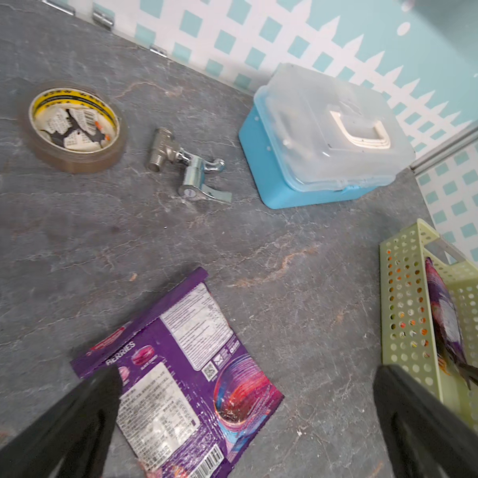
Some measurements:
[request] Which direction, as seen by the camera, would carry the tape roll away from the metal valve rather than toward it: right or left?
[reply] left
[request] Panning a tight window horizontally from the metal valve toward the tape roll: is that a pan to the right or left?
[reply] left
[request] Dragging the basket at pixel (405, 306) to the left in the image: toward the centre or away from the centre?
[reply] toward the centre
